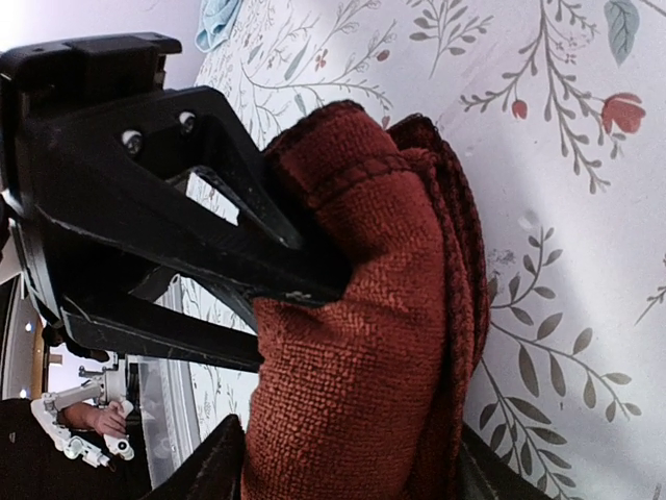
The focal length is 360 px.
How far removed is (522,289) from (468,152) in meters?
0.044

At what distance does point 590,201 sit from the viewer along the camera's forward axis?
6.9 cm

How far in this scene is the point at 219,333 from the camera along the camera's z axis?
0.100 meters

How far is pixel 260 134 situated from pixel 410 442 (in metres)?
0.219

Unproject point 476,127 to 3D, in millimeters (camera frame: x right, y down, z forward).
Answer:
(43, -37, 98)

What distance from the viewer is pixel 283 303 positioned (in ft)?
0.284

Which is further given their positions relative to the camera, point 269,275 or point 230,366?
point 230,366

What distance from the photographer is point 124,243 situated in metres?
0.067

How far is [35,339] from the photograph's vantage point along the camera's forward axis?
2.291m

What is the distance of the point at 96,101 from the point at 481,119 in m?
0.111

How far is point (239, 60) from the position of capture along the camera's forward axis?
327 mm

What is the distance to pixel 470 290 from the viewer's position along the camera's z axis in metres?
0.090

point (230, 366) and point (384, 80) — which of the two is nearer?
point (230, 366)

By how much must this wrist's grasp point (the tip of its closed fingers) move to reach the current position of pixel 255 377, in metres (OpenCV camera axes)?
(-0.049, 0.026, 0.107)

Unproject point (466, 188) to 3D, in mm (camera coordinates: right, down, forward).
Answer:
(38, -17, 96)

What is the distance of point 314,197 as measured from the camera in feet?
0.286

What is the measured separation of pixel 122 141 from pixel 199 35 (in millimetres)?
548

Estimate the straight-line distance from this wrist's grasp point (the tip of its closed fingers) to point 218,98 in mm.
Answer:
106

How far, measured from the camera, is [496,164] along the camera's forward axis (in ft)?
0.302

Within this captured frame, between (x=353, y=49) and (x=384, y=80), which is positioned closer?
(x=384, y=80)

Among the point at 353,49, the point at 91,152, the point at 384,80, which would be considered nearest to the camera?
the point at 91,152

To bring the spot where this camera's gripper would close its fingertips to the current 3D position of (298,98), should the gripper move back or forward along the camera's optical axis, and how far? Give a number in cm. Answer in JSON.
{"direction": "forward", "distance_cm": 10.5}

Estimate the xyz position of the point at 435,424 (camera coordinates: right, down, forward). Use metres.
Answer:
(0.025, 0.044, 0.078)

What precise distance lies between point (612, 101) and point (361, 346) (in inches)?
3.34

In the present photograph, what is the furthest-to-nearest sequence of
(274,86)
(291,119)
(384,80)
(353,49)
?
(274,86)
(291,119)
(353,49)
(384,80)

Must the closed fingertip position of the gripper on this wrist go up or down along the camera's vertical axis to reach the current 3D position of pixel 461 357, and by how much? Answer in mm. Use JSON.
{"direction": "up", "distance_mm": 26}

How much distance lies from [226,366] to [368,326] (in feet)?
0.165
